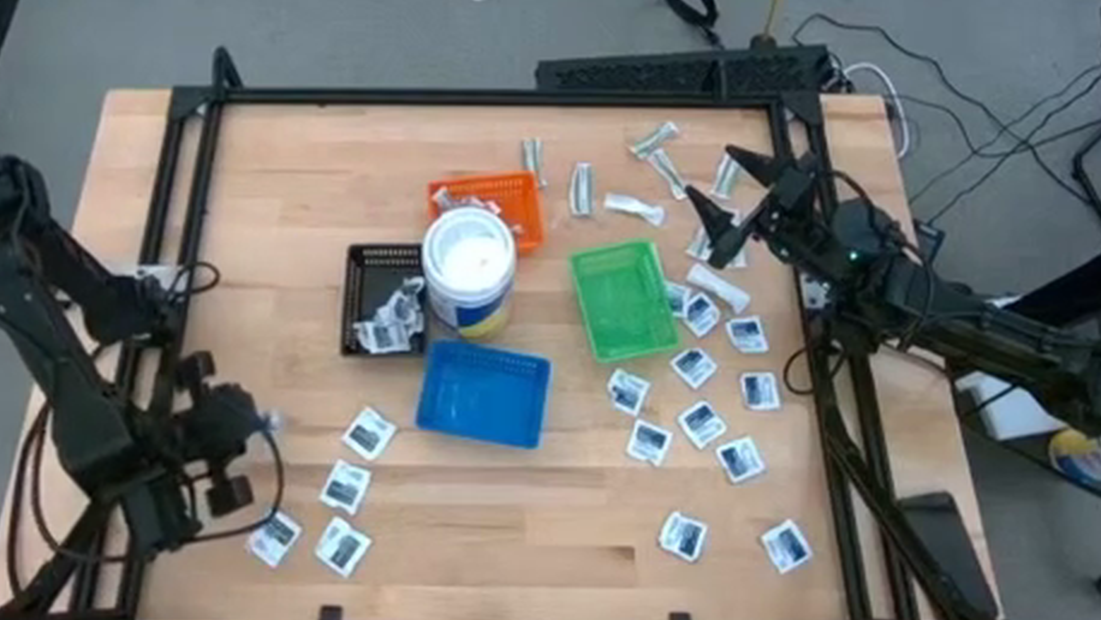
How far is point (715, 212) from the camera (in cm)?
91.8
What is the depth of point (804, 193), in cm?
85.4
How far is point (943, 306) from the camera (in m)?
0.846
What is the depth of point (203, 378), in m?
0.860
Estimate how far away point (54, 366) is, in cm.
67.2
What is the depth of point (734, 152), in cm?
96.4
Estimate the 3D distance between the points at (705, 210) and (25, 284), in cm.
71.9
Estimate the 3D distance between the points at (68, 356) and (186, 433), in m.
0.174
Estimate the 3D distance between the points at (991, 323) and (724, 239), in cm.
29.3
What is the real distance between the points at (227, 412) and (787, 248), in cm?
65.8
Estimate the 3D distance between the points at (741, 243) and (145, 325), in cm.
70.8
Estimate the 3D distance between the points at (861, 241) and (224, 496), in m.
0.731
